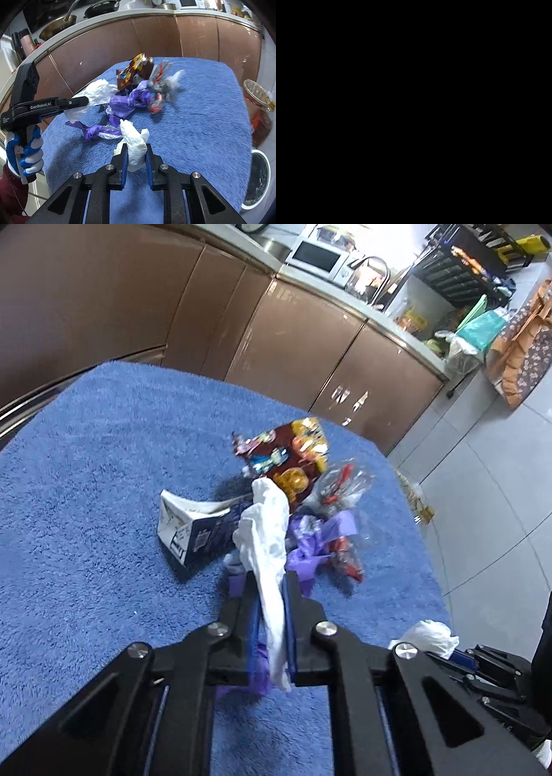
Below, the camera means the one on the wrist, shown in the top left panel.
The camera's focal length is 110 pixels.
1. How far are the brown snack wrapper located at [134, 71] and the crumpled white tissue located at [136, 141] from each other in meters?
0.178
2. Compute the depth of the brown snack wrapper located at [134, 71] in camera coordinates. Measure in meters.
0.222
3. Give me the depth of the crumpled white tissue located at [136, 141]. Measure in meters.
0.102
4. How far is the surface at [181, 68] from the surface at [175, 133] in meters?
0.256
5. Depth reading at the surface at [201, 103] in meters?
0.192
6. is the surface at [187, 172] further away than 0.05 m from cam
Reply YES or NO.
YES
